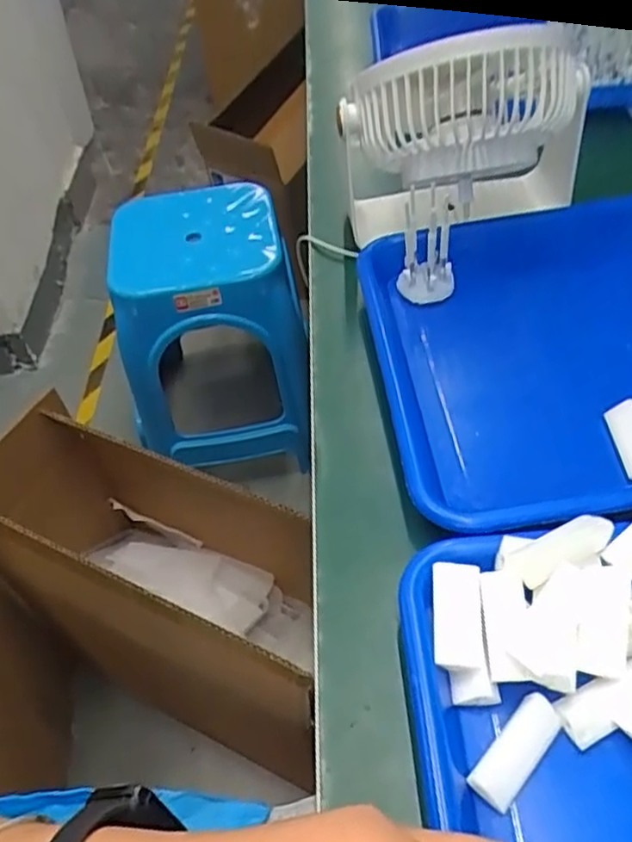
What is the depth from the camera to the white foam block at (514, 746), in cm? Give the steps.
Edges: (551, 704), (482, 799)
Actual size parallel to the image plane ≈ 4.9 cm
Size in the image = √((551 - 482)² + (799 - 704)²) = 117 px
Focal length ≈ 670 px
Distance = focal length × actual size / size in the image = 670 × 4.9 / 117 = 28.1 cm
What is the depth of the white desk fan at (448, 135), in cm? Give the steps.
Edges: (341, 137), (590, 85)
Actual size parallel to the image plane ≈ 18.0 cm
Size in the image = √((590 - 341)² + (137 - 85)²) = 254 px
Distance = focal length × actual size / size in the image = 670 × 18.0 / 254 = 47.5 cm
